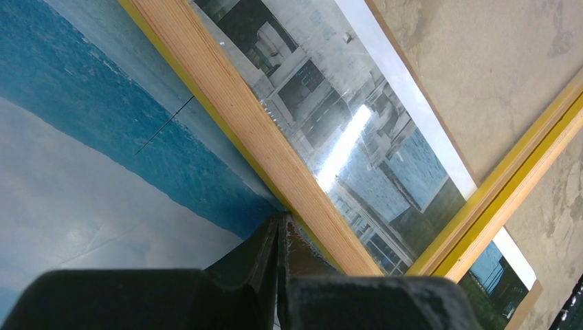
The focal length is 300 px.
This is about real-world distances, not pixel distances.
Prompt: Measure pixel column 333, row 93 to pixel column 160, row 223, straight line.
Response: 0.104 meters

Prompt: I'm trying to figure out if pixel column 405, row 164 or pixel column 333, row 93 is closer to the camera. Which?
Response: pixel column 333, row 93

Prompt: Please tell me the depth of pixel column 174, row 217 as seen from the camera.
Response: 0.131 meters

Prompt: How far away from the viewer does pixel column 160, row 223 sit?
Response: 0.129 meters

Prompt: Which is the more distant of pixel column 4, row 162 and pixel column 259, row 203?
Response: pixel column 259, row 203

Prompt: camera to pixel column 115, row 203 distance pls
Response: 0.121 meters

